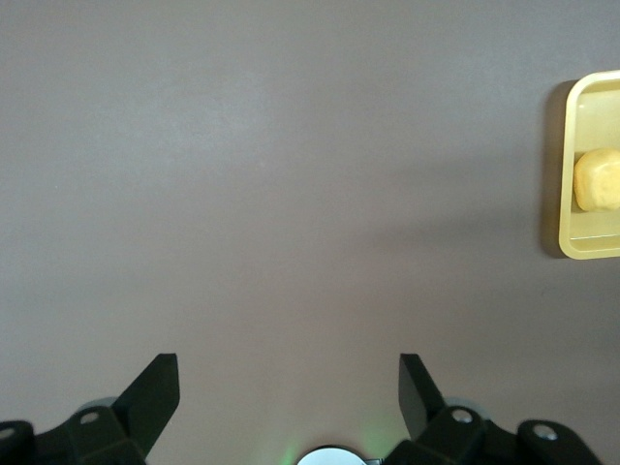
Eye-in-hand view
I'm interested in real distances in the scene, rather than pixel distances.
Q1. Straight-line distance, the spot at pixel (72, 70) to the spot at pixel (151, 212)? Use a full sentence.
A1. The real-world distance between the spot at pixel (72, 70) and the spot at pixel (151, 212) is approximately 23.6 centimetres.

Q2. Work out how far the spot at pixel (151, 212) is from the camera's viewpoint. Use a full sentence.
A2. Measured from the camera, the spot at pixel (151, 212) is 59.8 centimetres away.

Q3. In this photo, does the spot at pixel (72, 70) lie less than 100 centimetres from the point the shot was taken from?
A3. Yes

